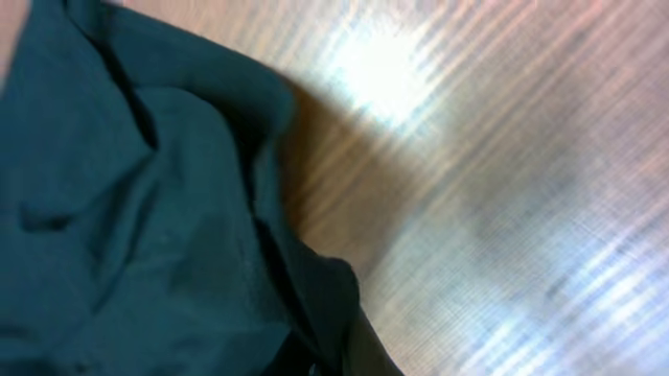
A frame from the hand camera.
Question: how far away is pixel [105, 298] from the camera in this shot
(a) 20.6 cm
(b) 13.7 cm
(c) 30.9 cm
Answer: c

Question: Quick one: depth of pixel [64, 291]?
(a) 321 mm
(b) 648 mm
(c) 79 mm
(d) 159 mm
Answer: a

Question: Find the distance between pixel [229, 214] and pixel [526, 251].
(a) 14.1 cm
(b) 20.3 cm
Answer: b

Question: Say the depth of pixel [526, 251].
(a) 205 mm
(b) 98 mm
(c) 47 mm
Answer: a

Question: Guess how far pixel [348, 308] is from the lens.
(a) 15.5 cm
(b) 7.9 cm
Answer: b

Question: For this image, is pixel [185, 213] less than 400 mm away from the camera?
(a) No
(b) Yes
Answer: b

